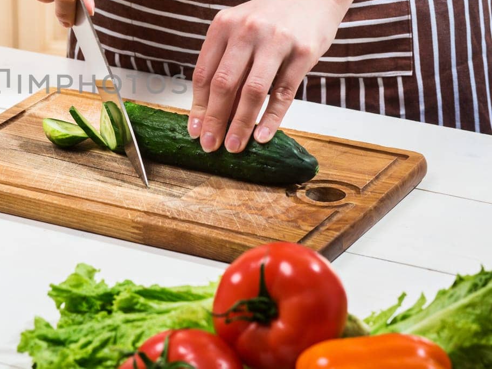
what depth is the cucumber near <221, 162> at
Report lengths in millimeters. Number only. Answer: 1180
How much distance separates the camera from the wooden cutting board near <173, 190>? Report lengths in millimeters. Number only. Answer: 1165
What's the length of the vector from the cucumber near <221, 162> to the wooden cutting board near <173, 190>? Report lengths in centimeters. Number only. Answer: 4.5
